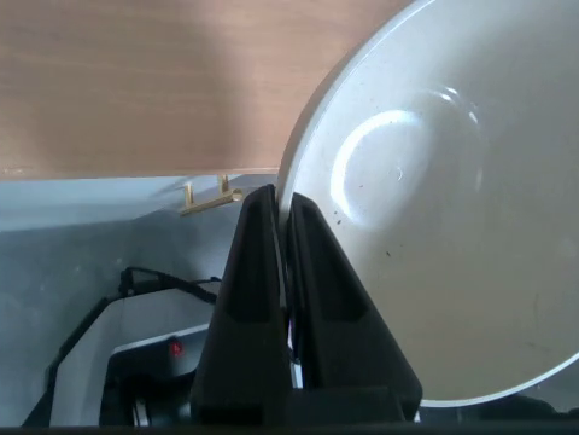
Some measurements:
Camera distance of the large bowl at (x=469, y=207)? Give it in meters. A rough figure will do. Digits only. 0.18
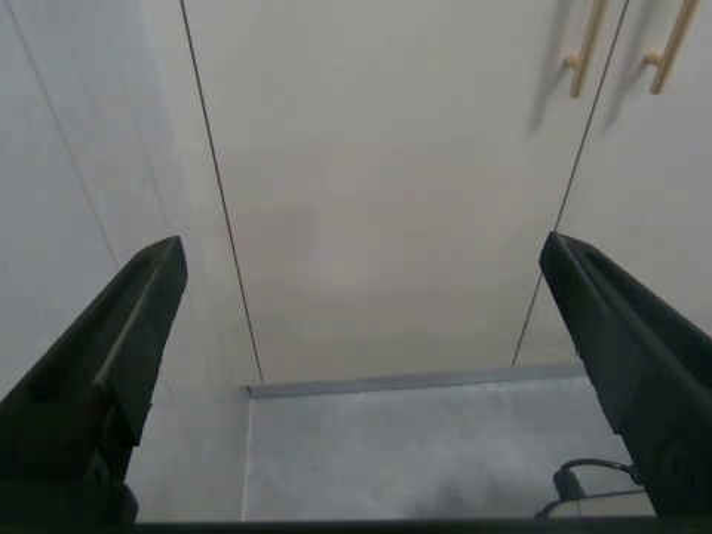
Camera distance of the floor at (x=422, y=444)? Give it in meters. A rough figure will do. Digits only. 0.78
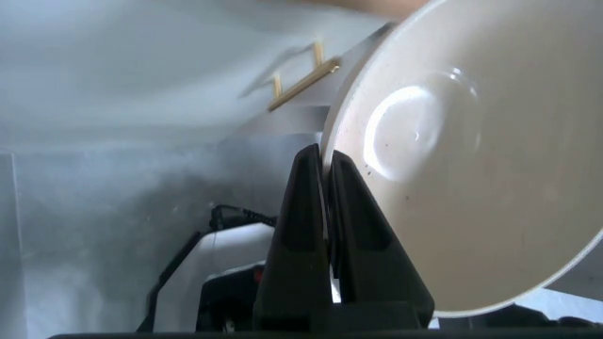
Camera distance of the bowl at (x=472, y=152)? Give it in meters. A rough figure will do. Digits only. 0.17
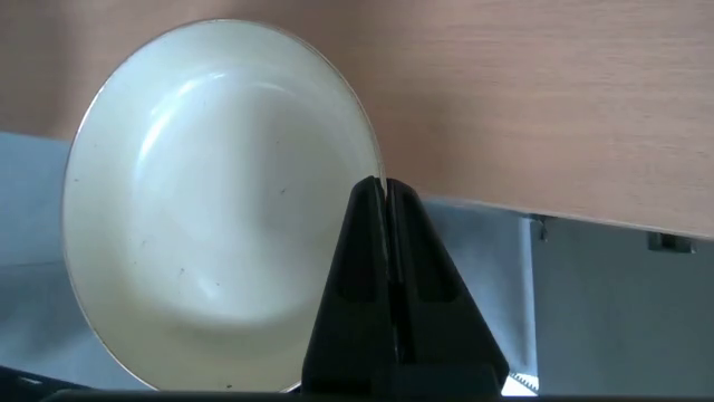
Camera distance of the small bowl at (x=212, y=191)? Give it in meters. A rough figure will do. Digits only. 0.19
